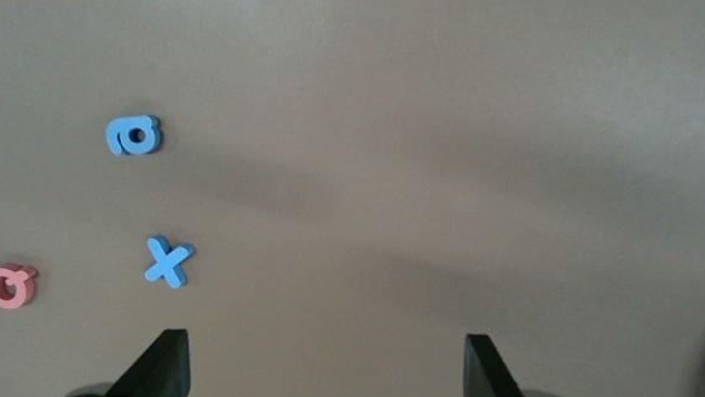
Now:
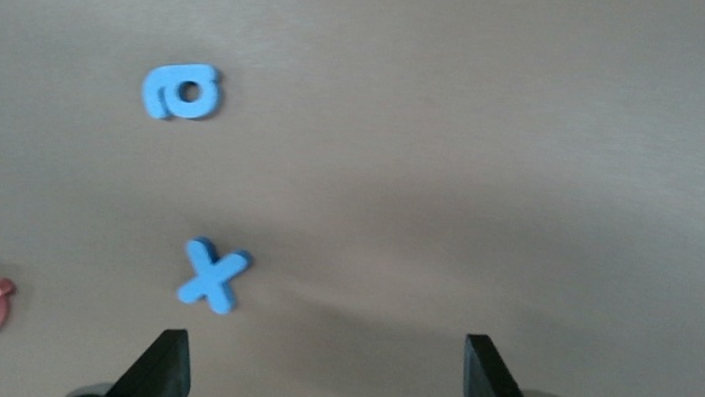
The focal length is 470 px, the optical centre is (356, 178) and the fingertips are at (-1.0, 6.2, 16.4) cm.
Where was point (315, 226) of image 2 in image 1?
[237, 225]
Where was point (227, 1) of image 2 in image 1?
[160, 67]
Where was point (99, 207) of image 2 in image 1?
[86, 217]
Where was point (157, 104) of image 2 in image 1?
[116, 145]
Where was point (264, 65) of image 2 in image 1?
[192, 111]
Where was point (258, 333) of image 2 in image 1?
[204, 300]
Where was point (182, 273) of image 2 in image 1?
[147, 260]
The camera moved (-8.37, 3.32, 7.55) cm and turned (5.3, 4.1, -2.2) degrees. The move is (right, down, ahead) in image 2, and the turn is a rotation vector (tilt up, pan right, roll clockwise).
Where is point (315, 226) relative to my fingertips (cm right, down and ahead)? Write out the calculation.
In image 1: (237, 225)
Lens distortion: small
Without the rotation = (237, 225) rotated by (-5.3, -4.1, 2.2) degrees = (196, 265)
Shift in x = 196 - 315 = -119 px
Pixels from centre = 196 - 356 = -160 px
Depth = (focal length * move right - pixels from centre * move ahead) / shift = (470 * (-8.37) - (-160) * 7.55) / (-119) = (-3933.9 - (-1208)) / (-119) = -2725.9 / (-119) = 22.9 cm
Right of the camera = (x - centre x) * depth / focal length = (315 - 356) * 22.9 / 470 = -2.0 cm
Down from the camera = (y - centre y) * depth / focal length = (226 - 178) * 22.9 / 470 = 2.3 cm
From the fingertips = (right, down, depth) - fingertips = (-2.0, 2.3, 22.9) - (-1.0, 6.2, 16.4) = (-1.0, -3.9, 6.5) cm
Between the fingers? no
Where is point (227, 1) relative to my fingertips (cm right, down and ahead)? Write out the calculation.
In image 1: (160, 67)
Lens distortion: small
Without the rotation = (160, 67) rotated by (-5.3, -4.1, 2.2) degrees = (127, 101)
Shift in x = 127 - 227 = -100 px
Pixels from centre = 127 - 356 = -229 px
Depth = (focal length * move right - pixels from centre * move ahead) / shift = (470 * (-8.37) - (-229) * 7.55) / (-100) = (-3933.9 - (-1728.95)) / (-100) = -2204.95 / (-100) = 22.0 cm
Right of the camera = (x - centre x) * depth / focal length = (227 - 356) * 22.0 / 470 = -6.0 cm
Down from the camera = (y - centre y) * depth / focal length = (1 - 178) * 22.0 / 470 = -8.3 cm
From the fingertips = (right, down, depth) - fingertips = (-6.0, -8.3, 22.0) - (-1.0, 6.2, 16.4) = (-5.0, -14.5, 5.6) cm
Between the fingers? no
